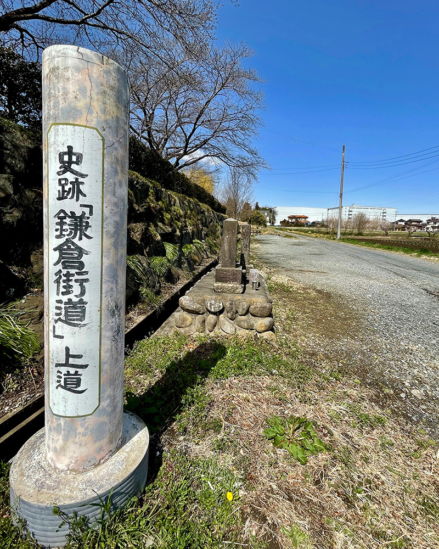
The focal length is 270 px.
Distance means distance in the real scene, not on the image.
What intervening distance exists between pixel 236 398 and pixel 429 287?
8436mm

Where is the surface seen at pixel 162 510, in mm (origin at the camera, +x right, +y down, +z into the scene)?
(-342, 1409, 1581)

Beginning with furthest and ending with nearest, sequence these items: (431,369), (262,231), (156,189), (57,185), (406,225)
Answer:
(406,225), (262,231), (156,189), (431,369), (57,185)

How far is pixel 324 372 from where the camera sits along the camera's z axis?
3.19 meters

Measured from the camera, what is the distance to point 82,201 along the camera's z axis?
138cm

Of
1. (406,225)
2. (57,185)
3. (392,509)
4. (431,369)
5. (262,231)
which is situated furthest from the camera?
(406,225)

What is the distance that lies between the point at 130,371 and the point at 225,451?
1506 millimetres

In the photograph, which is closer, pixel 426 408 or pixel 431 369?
pixel 426 408

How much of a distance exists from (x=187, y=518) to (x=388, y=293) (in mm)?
7496

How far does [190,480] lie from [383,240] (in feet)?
99.8

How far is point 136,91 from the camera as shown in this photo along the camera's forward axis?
9977 mm

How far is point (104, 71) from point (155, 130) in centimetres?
1246

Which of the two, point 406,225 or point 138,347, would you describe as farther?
point 406,225

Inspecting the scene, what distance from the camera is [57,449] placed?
4.83ft

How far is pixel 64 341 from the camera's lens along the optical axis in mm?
1427

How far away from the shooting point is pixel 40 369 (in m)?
2.49

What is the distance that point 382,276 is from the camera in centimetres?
966

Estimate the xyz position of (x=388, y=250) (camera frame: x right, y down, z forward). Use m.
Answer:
(12.06, -1.74, 18.89)

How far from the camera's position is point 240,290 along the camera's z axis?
4320mm

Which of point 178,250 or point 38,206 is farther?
point 178,250

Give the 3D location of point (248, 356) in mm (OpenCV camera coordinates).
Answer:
(366, 1041, 3365)

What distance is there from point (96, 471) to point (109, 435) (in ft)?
0.60

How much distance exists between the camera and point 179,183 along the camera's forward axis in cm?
1066
